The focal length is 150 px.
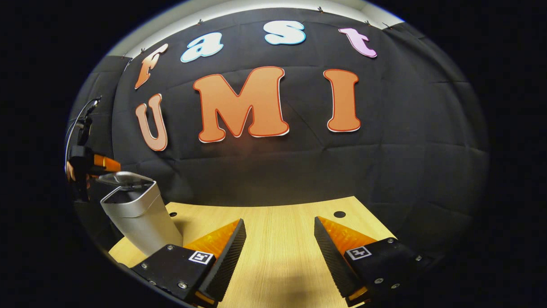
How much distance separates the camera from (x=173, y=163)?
0.580 meters

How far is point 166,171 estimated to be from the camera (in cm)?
59.2

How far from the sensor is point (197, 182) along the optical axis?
61.2 cm

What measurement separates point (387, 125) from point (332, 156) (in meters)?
0.350

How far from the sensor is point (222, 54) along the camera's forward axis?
46.9 cm

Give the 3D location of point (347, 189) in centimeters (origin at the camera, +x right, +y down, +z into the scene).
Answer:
(36.4, 19.5, 62.4)

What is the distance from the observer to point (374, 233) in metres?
0.339

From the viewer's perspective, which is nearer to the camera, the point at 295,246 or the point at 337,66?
the point at 295,246

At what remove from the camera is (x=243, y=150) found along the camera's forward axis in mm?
565

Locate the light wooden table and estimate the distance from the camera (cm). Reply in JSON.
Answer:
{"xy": [278, 261], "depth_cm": 31.1}

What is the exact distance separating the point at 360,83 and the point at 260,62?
17.49 inches

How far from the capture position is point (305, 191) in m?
0.624

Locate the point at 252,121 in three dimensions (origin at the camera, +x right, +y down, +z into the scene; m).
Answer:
(-0.078, -0.140, 0.528)

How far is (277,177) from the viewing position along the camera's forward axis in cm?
60.0

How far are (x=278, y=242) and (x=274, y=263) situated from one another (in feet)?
0.339

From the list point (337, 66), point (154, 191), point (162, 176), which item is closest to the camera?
point (154, 191)

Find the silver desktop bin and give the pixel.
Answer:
[141, 217]

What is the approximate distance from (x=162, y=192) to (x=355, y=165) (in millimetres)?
1060

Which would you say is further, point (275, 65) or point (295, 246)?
point (275, 65)
